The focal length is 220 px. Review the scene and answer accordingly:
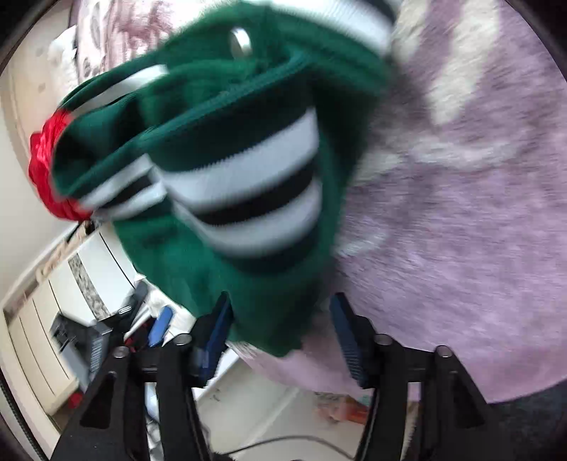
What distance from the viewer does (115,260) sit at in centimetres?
143.5

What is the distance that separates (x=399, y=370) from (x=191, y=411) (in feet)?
0.23

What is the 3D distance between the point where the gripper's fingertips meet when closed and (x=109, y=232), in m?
2.12

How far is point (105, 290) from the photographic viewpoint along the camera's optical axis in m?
1.28

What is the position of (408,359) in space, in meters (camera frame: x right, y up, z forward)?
(0.048, -0.046, 0.065)

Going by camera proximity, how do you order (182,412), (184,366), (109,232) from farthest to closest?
(109,232)
(184,366)
(182,412)

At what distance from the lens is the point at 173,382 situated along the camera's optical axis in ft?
0.18

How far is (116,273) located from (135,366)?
186.8 cm

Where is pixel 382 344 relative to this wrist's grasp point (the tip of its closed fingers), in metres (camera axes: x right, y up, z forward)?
(0.037, -0.004, -0.057)

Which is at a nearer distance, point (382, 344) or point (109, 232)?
point (382, 344)

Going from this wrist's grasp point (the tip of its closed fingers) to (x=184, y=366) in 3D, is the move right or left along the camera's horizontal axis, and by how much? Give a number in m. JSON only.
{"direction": "left", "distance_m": 0.038}

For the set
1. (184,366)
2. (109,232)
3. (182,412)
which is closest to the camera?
(182,412)

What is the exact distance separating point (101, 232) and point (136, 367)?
216.9cm

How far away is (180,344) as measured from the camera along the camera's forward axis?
0.238ft

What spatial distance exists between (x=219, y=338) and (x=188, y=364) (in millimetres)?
19

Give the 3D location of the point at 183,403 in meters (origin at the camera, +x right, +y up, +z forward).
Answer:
(-0.030, -0.048, 0.046)

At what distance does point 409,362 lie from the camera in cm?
6.4

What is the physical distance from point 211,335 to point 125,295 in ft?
5.81

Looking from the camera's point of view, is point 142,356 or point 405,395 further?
point 142,356

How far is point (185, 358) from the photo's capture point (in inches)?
2.74

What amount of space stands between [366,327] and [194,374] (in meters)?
0.07

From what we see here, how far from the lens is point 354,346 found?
7.7 cm

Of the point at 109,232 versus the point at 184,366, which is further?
the point at 109,232

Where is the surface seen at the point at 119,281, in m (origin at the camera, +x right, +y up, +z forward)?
(-1.311, -0.328, 1.366)

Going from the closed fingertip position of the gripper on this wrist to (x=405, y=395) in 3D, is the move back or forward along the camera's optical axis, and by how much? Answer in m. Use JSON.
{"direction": "back", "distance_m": 0.083}

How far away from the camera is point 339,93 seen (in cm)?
6.4

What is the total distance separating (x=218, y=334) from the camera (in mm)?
85
